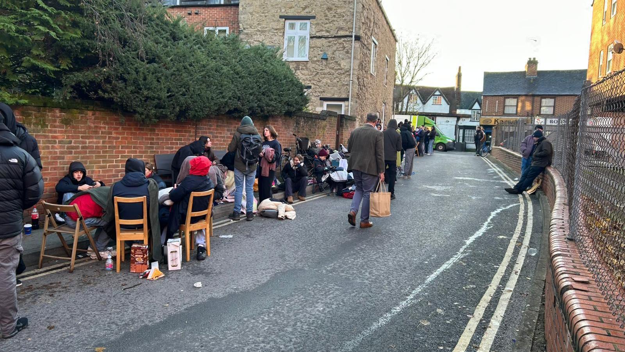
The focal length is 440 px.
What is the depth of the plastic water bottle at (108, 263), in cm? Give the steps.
Edge pixels: (110, 253), (108, 274)
Real size ~ 26.2 cm
Size in the image = sqrt((110 - 108)**2 + (274 - 253)**2) = 21 px
Depth = focal length * real size / size in the image = 440 * 26.2 / 21 = 549.0 cm
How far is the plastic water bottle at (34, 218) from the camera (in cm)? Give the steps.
Edge pixels: (34, 206), (35, 229)
Real size ~ 35.9 cm
Size in the image = sqrt((35 - 34)**2 + (229 - 206)**2) = 23 px
Depth = focal length * real size / size in the image = 440 * 35.9 / 23 = 686.8 cm
